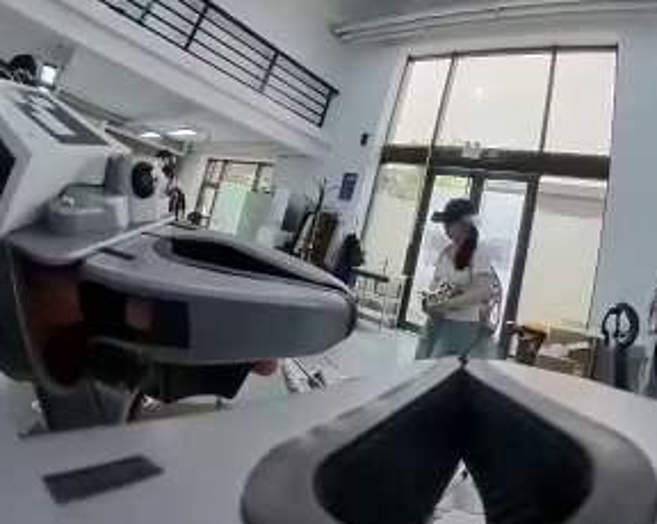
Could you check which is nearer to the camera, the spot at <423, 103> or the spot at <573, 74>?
The spot at <573, 74>
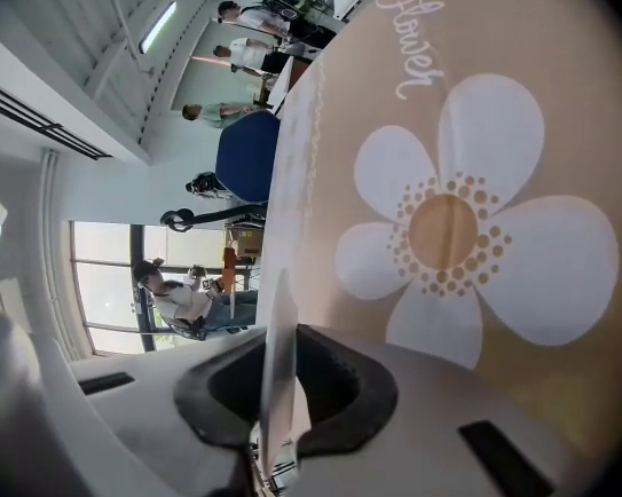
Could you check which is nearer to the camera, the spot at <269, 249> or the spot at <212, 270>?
The spot at <269, 249>
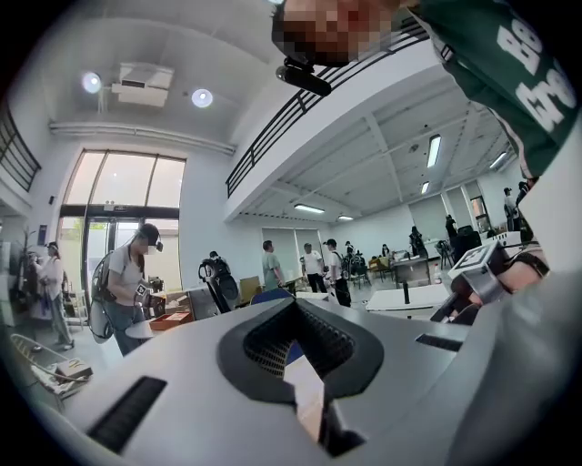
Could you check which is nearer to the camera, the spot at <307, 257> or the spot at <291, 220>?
The spot at <307, 257>
